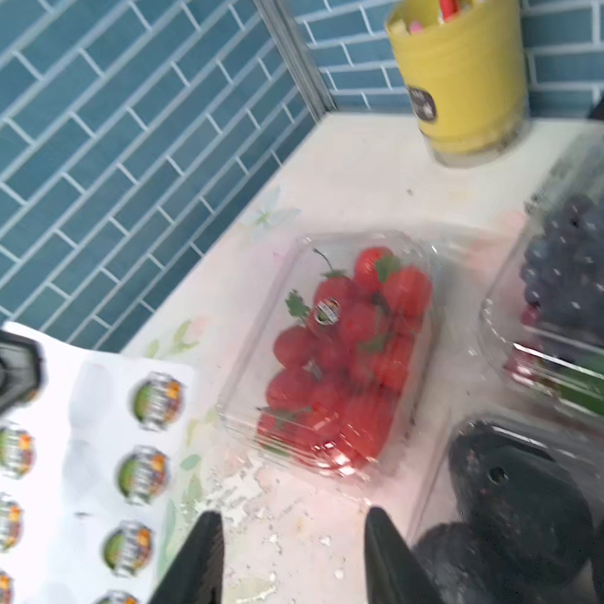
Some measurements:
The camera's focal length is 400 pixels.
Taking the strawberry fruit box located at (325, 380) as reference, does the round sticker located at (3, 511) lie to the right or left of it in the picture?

left

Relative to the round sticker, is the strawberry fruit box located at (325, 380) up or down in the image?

up

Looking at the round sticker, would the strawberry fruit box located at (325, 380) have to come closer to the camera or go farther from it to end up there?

closer

